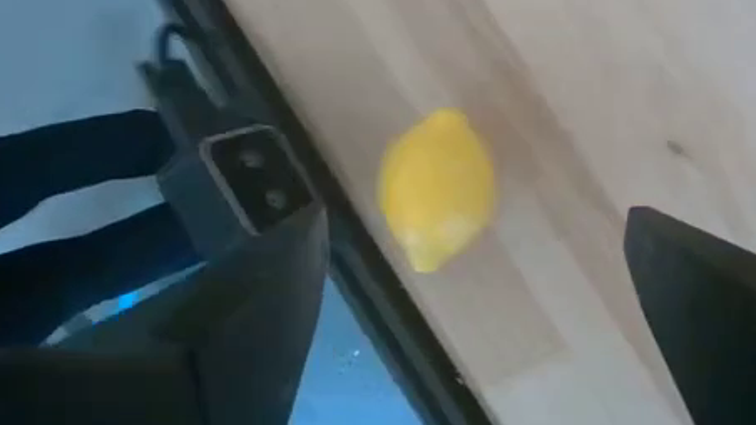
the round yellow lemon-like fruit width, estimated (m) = 0.043
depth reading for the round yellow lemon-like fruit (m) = 0.186
